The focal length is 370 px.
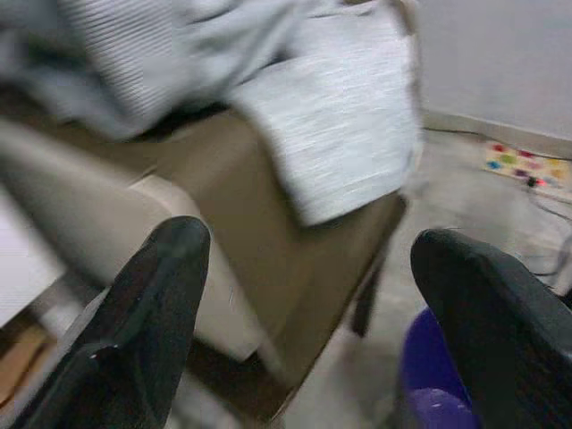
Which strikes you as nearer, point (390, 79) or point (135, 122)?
point (135, 122)

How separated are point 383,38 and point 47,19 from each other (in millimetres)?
230

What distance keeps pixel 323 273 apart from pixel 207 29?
0.186 meters

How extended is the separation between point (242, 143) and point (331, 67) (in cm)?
9.1

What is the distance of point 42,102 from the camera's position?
204 millimetres

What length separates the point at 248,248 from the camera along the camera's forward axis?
0.211 meters

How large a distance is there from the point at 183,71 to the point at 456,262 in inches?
6.50

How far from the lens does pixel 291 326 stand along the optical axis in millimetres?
260

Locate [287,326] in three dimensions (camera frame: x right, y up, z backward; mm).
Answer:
(0, -80, -256)

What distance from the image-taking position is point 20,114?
21.1 centimetres

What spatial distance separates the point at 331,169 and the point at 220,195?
0.228ft

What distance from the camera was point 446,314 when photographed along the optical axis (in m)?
0.088

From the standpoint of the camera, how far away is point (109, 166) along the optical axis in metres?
0.184

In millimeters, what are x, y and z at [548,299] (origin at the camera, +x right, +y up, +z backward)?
(46, -15, -63)

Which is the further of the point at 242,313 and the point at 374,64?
the point at 374,64

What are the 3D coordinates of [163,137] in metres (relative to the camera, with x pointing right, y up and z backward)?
(-0.068, 0.041, -0.198)

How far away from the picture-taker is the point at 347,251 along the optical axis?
12.47 inches

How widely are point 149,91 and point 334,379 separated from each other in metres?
0.808

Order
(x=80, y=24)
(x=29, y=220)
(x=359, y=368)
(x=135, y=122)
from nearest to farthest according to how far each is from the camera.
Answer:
(x=80, y=24) → (x=135, y=122) → (x=29, y=220) → (x=359, y=368)

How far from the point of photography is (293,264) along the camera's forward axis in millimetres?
248

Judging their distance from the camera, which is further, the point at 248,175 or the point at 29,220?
the point at 29,220

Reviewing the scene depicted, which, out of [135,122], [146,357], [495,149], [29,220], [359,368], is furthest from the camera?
[495,149]

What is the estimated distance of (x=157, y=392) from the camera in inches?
2.67
